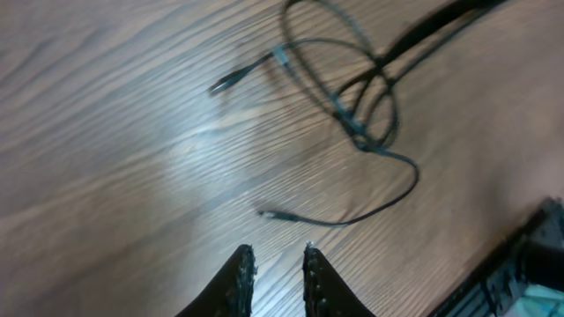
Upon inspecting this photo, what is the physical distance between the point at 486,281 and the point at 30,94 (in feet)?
1.938

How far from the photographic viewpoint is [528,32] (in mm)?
510

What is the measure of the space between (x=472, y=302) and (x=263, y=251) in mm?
328

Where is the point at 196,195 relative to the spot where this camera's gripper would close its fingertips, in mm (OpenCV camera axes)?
(-86, 4, 194)

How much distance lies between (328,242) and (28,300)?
0.946 ft

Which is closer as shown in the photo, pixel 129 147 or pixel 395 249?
pixel 129 147

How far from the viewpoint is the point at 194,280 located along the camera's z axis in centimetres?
28.6

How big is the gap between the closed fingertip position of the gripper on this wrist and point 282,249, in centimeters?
23.8

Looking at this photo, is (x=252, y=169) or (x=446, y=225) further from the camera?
(x=446, y=225)

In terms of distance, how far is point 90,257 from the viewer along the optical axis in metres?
0.253

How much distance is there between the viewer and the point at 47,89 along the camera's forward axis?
24.4 cm

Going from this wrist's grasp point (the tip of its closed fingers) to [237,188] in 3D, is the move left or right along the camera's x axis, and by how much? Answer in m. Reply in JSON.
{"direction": "left", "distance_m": 0.047}

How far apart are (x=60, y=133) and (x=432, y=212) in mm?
453

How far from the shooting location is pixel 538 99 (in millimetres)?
516

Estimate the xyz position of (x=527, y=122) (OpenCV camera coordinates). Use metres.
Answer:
(0.434, -0.064, 0.503)

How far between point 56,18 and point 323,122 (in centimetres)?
27.8

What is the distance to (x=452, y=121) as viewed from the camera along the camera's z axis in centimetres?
43.1

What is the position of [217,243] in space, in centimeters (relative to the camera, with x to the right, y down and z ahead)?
(-6.8, 8.7, 29.6)

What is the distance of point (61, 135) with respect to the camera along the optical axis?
0.811 ft

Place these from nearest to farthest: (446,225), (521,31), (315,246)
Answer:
(315,246) < (446,225) < (521,31)

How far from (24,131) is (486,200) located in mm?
592

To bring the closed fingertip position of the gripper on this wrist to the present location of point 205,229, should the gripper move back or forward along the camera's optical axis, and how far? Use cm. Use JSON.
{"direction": "forward", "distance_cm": 19.6}

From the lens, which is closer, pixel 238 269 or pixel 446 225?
pixel 238 269

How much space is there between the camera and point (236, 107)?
0.306 meters

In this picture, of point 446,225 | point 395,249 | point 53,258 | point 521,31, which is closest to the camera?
point 53,258

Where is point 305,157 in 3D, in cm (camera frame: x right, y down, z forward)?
(2.6, -0.2, 33.6)

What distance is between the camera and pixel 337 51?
14.06 inches
